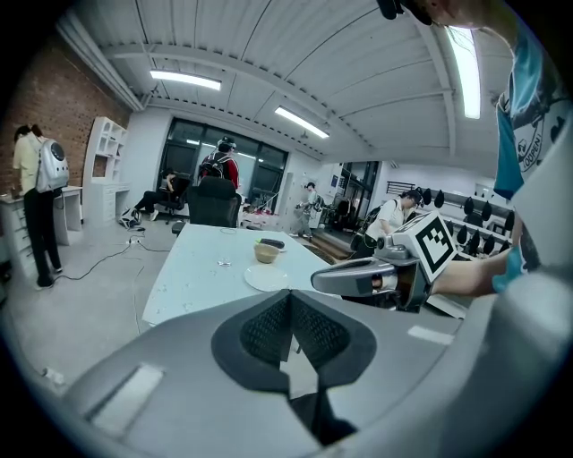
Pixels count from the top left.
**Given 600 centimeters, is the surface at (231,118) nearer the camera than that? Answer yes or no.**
Yes

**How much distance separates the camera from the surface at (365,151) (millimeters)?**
The depth is 2823 millimeters.

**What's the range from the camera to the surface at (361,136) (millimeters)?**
The surface at (361,136) sits about 2521 millimeters away.

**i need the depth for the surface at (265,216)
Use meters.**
Looks like 3.733 meters.

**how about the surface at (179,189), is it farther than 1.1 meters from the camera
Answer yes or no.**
Yes

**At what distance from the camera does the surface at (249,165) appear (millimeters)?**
3650 millimeters from the camera.

